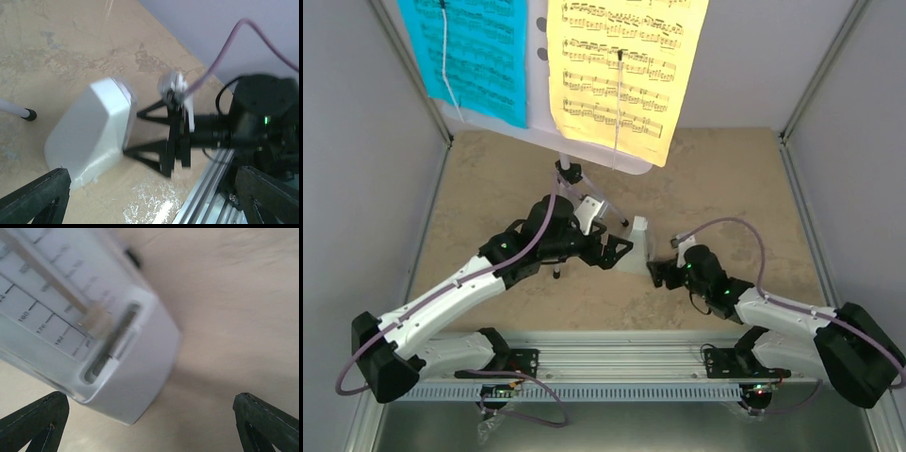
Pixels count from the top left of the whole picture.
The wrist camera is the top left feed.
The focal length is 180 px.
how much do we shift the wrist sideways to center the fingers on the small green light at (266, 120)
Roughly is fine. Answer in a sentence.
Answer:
Taken left-right from the claw, the small green light at (266, 120) is located 0.12 meters right.
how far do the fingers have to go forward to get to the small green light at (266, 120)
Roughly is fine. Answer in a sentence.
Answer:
Depth-wise, along the approach, the small green light at (266, 120) lies in front of the fingers by 0.09 meters.
